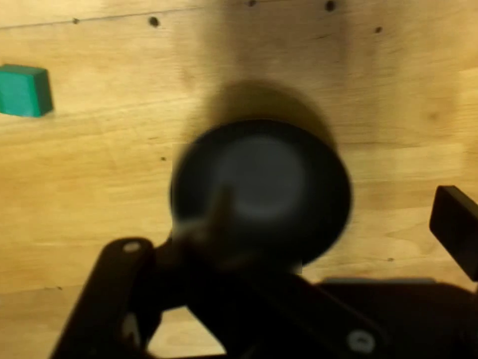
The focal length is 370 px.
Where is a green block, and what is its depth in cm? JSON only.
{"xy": [21, 92], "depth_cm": 33.0}
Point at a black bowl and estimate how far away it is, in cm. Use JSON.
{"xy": [262, 172], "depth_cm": 36.2}
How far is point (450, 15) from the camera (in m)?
0.314
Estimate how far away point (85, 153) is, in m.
0.376
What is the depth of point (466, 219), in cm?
13.4
